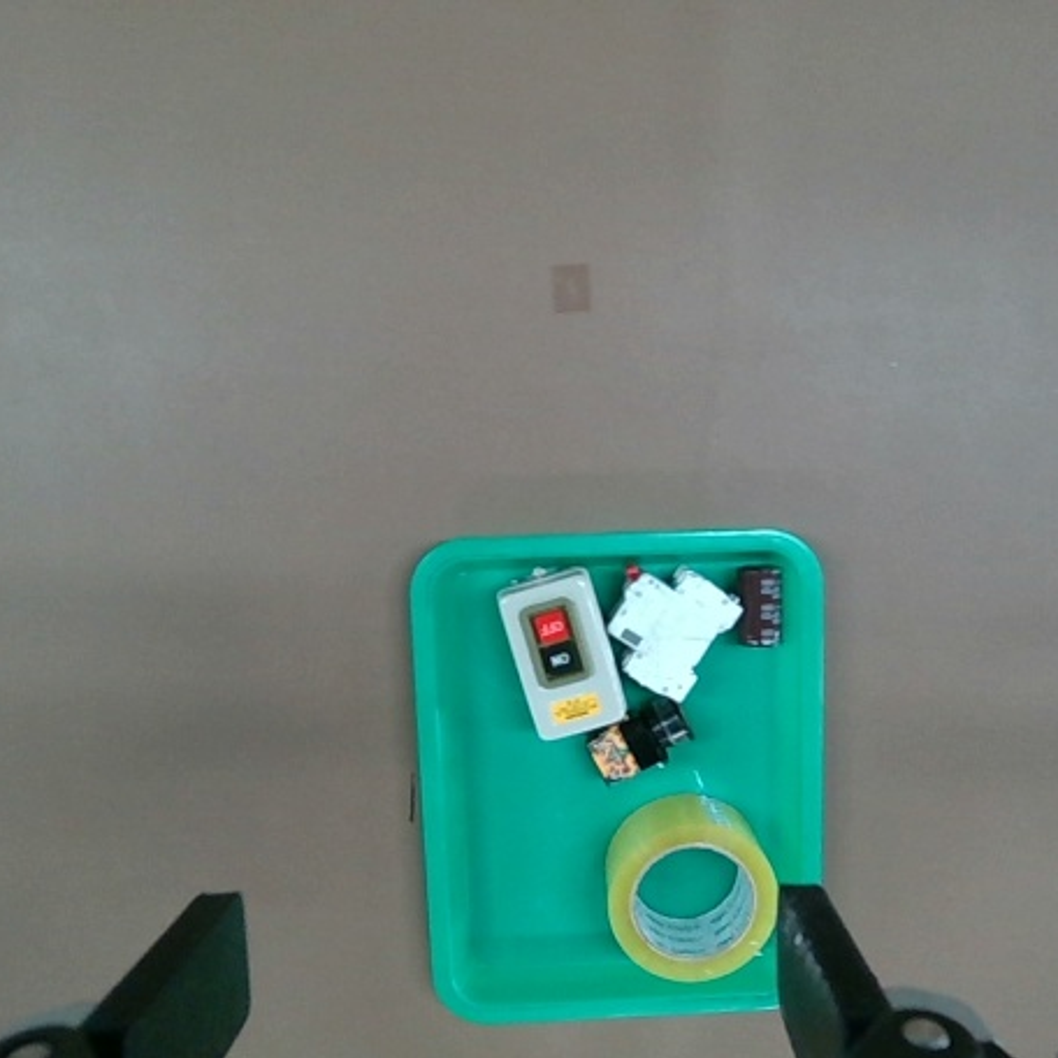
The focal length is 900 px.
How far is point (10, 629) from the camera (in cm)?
59.5
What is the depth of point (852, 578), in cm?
60.5
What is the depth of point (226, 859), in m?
0.620
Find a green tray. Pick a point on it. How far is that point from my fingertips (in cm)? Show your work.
Where the fingertips would meet: at (517, 906), depth ≈ 16.4 cm
Green tray: at (523, 817), depth ≈ 62.0 cm
Ahead = object depth - fingertip depth = 62.0 - 16.4 = 45.6 cm
Right of the fingertips ≈ -2.4 cm
Down from the fingertips ≈ 11.1 cm
Straight-line distance = √(ahead² + right² + down²) = √(45.6² + (-2.4)² + 11.1²) = 47.0 cm
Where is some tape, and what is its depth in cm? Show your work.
Location: (687, 950)
Opposite edges: (691, 794), (691, 980)
Apparent span = 980 - 794 = 186 px
Real span ≈ 11.9 cm
Depth = focal length × real span / apparent span = 900 × 11.9 / 186 = 57.6 cm
